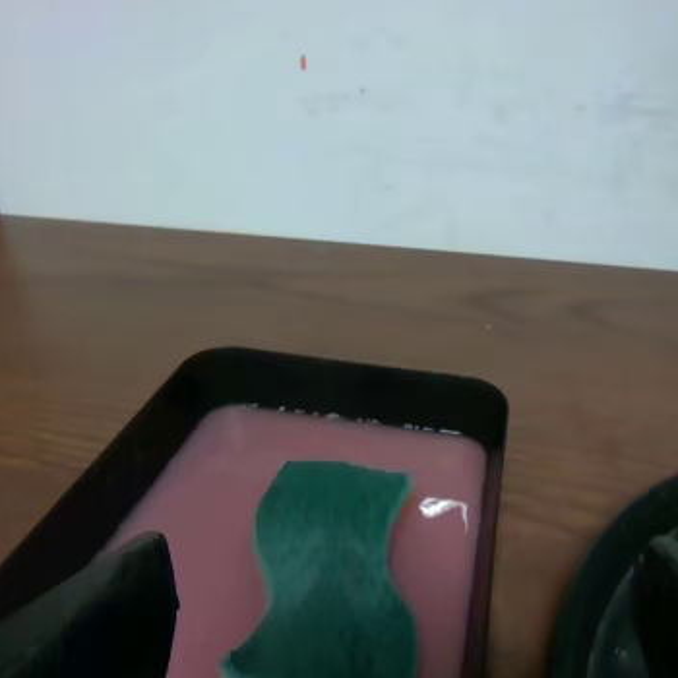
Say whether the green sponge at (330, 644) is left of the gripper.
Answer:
Yes
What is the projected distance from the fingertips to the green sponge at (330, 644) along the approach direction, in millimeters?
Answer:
86 mm in the pointing direction.
